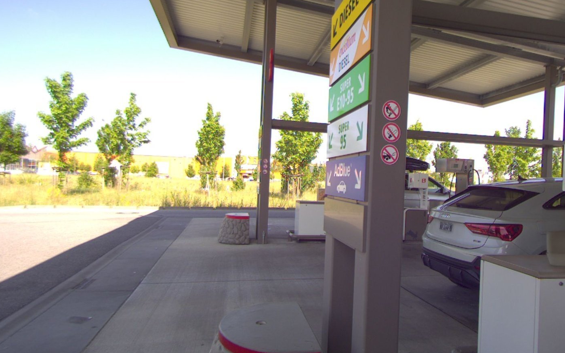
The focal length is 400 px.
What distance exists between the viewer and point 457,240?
14.4 feet

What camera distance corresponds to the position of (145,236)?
9.21 m

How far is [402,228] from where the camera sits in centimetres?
959

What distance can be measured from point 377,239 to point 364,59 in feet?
25.5

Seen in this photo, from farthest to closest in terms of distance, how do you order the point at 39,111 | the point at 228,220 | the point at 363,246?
1. the point at 39,111
2. the point at 228,220
3. the point at 363,246

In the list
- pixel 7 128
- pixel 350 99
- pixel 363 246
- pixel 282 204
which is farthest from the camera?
pixel 7 128

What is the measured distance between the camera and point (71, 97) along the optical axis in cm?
2255

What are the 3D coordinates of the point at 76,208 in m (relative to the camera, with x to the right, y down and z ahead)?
(-7.70, 1.17, 15.56)

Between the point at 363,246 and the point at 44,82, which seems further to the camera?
the point at 44,82

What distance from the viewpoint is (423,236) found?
5.02 m

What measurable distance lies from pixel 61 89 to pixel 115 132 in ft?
14.1

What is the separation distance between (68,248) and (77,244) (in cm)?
48

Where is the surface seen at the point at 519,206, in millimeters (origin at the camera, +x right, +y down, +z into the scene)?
(2562, 309, 4112)

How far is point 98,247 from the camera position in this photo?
299 inches

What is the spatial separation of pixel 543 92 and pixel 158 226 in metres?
11.3

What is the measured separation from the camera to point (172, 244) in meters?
8.17

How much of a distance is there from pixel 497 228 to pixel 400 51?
2.79 m

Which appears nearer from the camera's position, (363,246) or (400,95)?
(400,95)

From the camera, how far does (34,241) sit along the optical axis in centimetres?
808

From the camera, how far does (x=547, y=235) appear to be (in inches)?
103

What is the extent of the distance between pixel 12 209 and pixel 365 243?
13.0 m

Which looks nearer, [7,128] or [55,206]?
[55,206]

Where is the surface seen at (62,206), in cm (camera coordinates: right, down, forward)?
(-872, 116, 1651)
